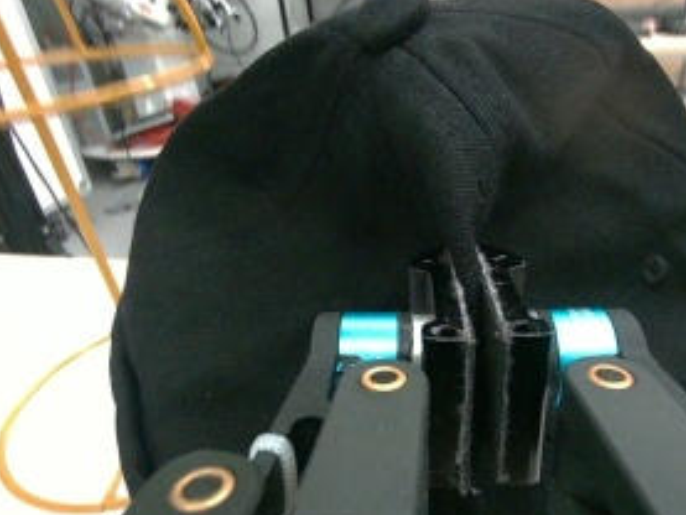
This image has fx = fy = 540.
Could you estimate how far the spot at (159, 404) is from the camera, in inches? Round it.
6 inches
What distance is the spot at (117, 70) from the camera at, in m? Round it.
2.82 metres
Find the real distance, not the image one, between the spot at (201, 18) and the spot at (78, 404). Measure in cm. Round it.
286 centimetres
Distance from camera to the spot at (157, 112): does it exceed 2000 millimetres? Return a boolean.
True
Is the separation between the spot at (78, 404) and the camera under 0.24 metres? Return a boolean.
False
